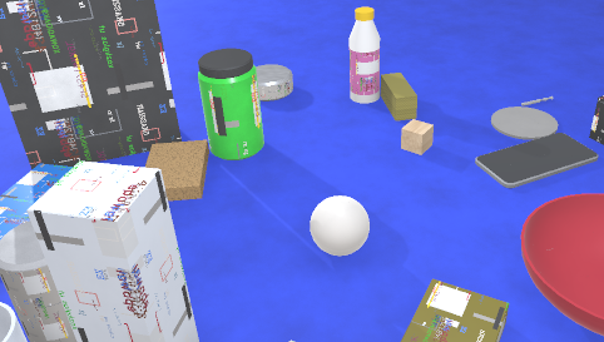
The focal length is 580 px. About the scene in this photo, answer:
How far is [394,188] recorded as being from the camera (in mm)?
760

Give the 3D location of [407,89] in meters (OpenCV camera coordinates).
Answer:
(0.169, -0.130, 0.909)

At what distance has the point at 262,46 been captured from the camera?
47.42 inches

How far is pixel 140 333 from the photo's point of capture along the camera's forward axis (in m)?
0.468

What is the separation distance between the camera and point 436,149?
832mm

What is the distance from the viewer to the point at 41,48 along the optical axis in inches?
29.68

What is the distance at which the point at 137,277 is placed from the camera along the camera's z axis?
0.438 metres

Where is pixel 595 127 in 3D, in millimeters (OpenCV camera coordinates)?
(422, -63, 816)

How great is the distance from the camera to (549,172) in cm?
75.5

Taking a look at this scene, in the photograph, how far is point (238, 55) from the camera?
0.793 m

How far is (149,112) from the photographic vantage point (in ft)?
2.768
